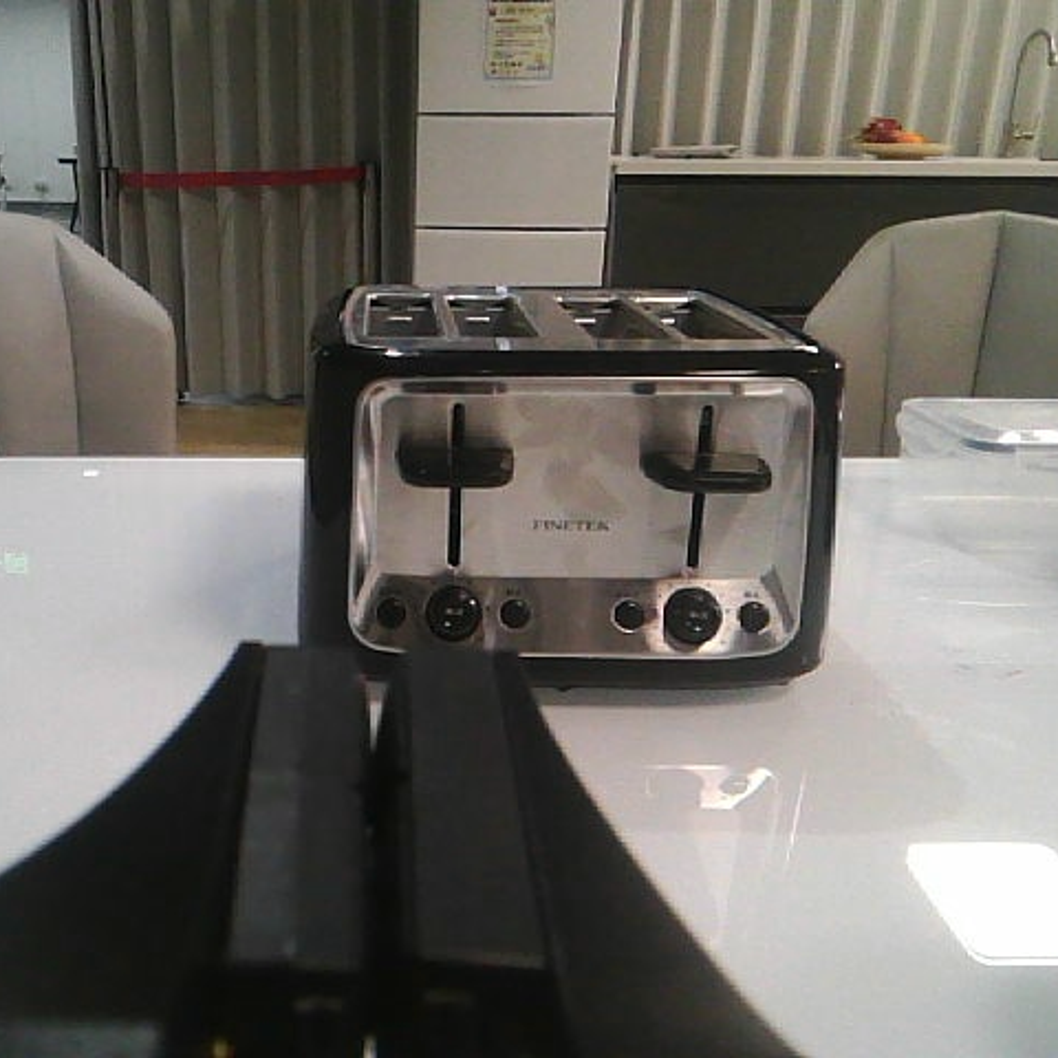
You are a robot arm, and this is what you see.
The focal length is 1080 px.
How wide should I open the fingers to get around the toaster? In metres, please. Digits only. 0.247
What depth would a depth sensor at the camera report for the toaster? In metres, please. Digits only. 0.508
